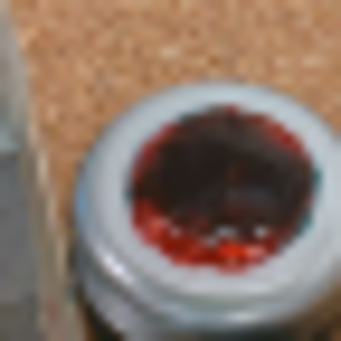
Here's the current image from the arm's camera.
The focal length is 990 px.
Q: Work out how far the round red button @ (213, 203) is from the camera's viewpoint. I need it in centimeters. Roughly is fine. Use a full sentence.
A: The distance from the camera to the round red button @ (213, 203) is 22 centimeters.
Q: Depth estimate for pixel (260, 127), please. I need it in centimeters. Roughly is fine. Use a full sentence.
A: In this image, the depth of pixel (260, 127) is roughly 23 centimeters.
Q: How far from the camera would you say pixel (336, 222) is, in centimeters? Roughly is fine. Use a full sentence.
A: Pixel (336, 222) lies at roughly 22 centimeters from the camera.
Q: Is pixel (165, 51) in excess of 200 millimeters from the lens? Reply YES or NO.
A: YES
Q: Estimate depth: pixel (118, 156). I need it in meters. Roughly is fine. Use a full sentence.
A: Measured from the camera, pixel (118, 156) is 0.23 meters away.
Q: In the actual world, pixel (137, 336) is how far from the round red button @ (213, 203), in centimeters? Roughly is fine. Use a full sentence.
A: The direct distance between pixel (137, 336) and the round red button @ (213, 203) works out to 3 centimeters.
